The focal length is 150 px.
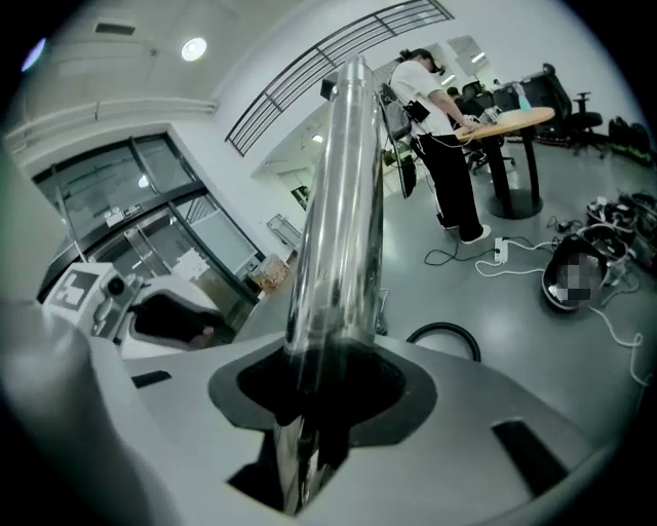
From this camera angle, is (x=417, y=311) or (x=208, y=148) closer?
(x=417, y=311)

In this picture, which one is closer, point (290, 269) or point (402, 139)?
point (402, 139)

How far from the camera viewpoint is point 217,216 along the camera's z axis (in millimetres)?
2889

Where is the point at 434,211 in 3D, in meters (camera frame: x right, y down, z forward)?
(1.369, -0.562, 1.639)

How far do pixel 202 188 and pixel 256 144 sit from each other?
5.600 ft

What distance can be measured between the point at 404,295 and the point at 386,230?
120.3cm

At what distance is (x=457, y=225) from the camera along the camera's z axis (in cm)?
116.9

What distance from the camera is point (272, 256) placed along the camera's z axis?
311.9 cm

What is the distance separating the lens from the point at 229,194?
2.947 m

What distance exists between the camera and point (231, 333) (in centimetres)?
228.3

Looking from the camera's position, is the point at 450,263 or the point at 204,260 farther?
the point at 204,260

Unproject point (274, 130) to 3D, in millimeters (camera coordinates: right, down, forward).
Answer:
(-1146, -2937, 2957)

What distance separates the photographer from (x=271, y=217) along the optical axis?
378.4cm

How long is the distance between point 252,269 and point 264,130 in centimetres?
334.1

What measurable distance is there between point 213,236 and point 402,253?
3249mm

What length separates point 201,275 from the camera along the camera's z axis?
224.3cm

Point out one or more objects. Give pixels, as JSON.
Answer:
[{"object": "wand", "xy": [338, 204]}]

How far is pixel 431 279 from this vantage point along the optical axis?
3.349ft
